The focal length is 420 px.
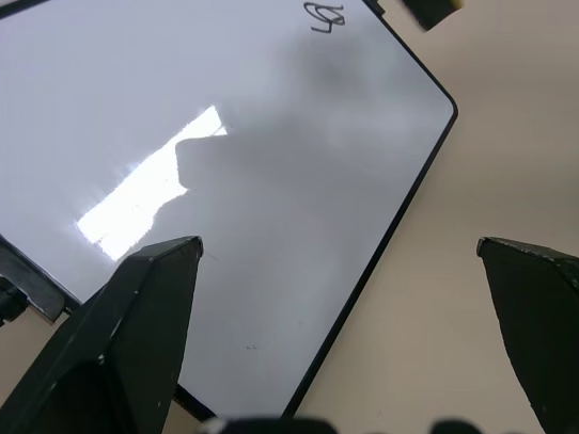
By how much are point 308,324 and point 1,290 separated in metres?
0.12

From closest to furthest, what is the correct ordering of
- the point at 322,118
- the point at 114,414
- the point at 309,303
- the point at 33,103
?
the point at 114,414 < the point at 33,103 < the point at 309,303 < the point at 322,118

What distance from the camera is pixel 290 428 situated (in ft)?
0.16

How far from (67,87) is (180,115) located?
45mm

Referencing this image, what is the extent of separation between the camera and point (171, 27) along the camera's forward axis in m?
0.21

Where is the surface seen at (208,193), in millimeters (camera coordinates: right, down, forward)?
(-35, -10, 188)

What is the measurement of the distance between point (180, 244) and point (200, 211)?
0.09 meters

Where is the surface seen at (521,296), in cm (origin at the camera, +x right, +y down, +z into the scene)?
(4.8, 1.7, 8.4)

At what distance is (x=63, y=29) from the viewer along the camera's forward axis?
0.588 feet

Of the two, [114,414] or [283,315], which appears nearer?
[114,414]

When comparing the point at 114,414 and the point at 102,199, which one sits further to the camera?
the point at 102,199

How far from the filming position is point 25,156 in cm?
15.6

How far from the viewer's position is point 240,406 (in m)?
0.17

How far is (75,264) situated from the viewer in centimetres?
15.4

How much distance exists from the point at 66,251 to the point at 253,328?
0.257 ft

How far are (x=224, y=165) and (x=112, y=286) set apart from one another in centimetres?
13.0

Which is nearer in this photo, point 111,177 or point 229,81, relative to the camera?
point 111,177

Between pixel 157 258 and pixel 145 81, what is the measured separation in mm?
136

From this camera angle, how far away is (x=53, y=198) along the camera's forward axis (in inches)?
6.16

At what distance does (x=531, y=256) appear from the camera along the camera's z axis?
8.2 cm

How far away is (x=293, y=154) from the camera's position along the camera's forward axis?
0.722ft

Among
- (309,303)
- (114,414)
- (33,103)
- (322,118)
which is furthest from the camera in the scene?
(322,118)

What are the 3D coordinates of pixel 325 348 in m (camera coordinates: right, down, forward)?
(0.016, 0.060, 0.193)
